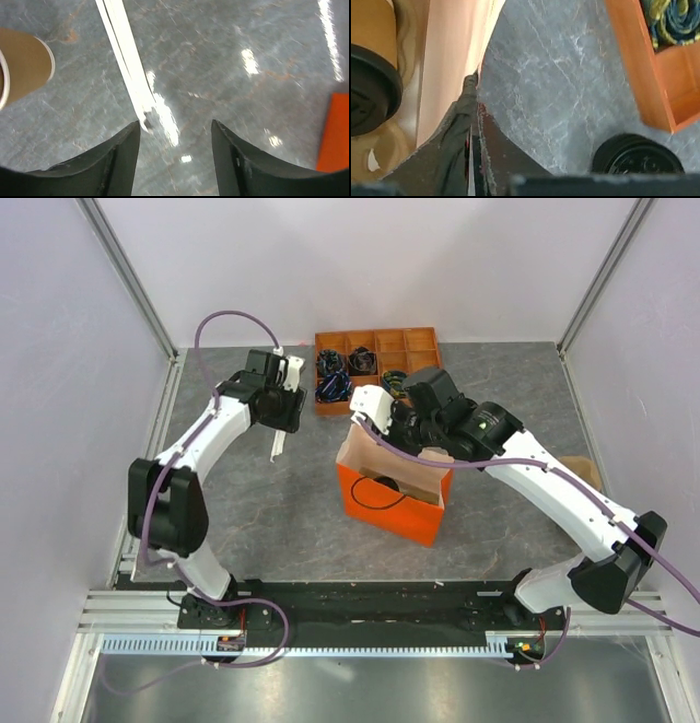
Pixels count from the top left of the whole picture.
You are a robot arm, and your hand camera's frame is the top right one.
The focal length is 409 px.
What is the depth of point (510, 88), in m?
0.426
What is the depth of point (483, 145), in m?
0.099
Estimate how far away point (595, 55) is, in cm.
45.6
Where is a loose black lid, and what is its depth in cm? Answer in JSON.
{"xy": [637, 157], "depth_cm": 43.7}
